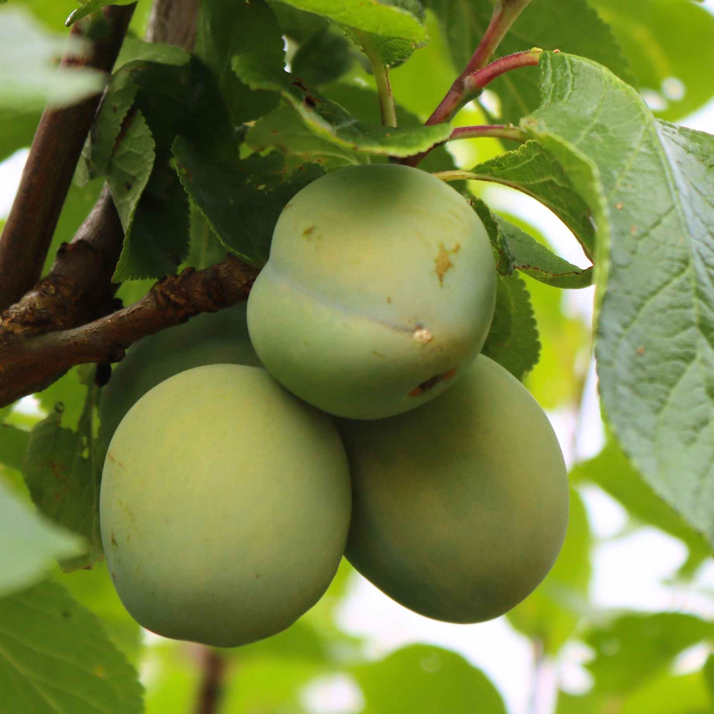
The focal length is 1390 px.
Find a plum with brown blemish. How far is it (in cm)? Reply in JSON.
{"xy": [374, 290], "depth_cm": 21.0}
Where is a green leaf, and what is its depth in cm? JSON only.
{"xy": [338, 118], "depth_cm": 22.8}
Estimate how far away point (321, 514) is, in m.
0.22
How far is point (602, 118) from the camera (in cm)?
23.2
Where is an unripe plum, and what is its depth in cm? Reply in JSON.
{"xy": [222, 506], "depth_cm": 21.6}
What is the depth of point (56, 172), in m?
0.28
